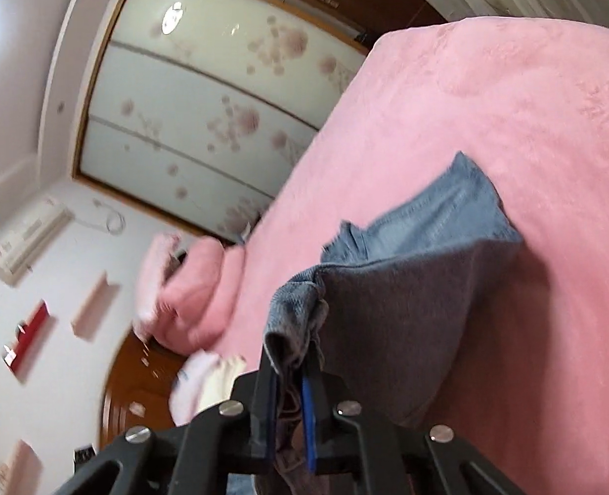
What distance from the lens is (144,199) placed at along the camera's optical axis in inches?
97.27

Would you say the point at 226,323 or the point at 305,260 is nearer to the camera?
the point at 305,260

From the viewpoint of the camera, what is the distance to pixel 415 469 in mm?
63

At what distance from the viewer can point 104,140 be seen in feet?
6.785

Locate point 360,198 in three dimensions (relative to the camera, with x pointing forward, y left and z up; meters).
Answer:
(0.674, -0.127, 0.111)

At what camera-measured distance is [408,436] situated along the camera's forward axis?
0.229 feet

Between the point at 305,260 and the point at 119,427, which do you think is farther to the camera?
the point at 119,427

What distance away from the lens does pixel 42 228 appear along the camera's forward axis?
5.343 feet

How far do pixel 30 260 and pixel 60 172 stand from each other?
97.6 centimetres

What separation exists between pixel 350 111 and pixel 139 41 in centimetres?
175.8

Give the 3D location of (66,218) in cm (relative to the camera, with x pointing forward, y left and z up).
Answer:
(190.2, 192.4, 28.1)

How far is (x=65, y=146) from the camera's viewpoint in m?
1.903

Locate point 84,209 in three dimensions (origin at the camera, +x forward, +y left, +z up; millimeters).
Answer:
(2068, 1851, 358)

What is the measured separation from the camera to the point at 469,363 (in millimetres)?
246

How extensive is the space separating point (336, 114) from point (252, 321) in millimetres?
1005

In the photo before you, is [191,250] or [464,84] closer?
[464,84]

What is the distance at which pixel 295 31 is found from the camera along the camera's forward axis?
1714 millimetres

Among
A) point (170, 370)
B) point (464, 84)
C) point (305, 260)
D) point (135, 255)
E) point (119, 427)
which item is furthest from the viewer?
point (135, 255)

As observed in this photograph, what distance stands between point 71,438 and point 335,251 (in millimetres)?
1626

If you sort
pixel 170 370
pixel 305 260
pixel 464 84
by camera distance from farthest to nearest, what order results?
pixel 170 370 > pixel 305 260 > pixel 464 84

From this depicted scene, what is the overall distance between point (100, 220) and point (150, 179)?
0.561 m

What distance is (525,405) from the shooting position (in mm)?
170

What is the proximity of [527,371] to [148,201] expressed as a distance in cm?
285.9
